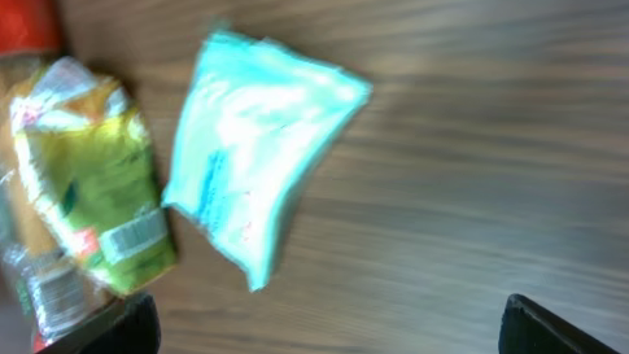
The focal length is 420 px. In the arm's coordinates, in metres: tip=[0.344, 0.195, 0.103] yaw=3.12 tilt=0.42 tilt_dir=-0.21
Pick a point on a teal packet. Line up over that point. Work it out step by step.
Teal packet: pixel (272, 101)
Where the gripper would land: (427, 163)
Error right in the picture ≈ -0.066 m
Error up in the picture ≈ 0.027 m
Picture right, in the arm's axes = (cos(yaw), sin(yaw)) = (cos(3.12), sin(3.12)) = (-1.000, 0.022)
Picture up, in the arm's axes = (-sin(yaw), cos(yaw)) = (-0.022, -1.000)
Move = error right × picture right + error up × picture up = -0.066 × (-1.000, 0.022) + 0.027 × (-0.022, -1.000) = (0.065, -0.028) m
Target = tip + move = (0.344, 0.195) + (0.065, -0.028) = (0.409, 0.167) m
Length of the move = √(0.065² + (-0.028)²) = 0.071 m
Lined up before moving (within 0.02 m)? 0.071 ≥ 0.02, so no
